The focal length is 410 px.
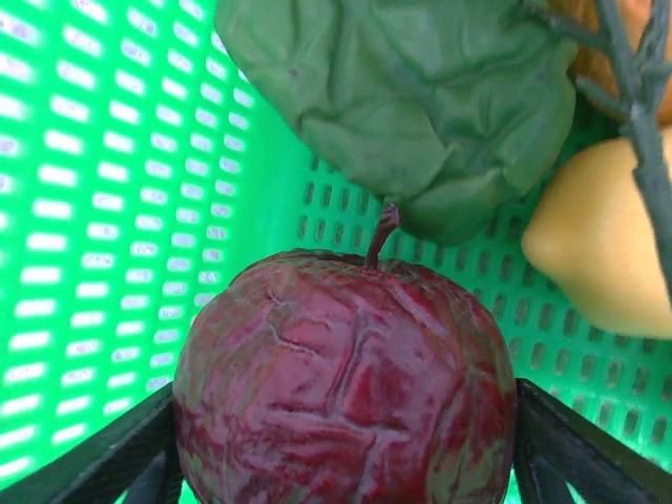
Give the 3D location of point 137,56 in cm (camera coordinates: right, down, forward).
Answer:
(-4.6, -4.5, 9.3)

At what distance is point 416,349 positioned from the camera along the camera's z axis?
0.225ft

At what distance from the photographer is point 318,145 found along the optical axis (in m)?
0.087

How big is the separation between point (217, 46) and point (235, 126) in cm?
2.2

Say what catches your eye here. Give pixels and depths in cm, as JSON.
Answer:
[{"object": "apple", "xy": [347, 358], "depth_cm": 6.6}]

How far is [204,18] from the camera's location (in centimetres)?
10.5

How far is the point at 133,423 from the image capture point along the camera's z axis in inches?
2.83

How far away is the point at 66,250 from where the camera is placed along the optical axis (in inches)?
3.47

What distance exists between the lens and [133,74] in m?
0.093

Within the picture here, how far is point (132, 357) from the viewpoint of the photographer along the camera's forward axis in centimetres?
10.8

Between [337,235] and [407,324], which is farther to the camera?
[337,235]

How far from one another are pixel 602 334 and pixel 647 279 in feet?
0.149

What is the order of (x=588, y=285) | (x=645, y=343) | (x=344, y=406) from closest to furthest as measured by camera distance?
(x=344, y=406) → (x=588, y=285) → (x=645, y=343)

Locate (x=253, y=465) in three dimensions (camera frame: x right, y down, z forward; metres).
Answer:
(-0.013, 0.033, 0.063)

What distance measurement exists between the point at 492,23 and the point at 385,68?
0.021m

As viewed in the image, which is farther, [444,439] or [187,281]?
[187,281]

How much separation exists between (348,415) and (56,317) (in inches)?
2.73

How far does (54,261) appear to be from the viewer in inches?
3.40
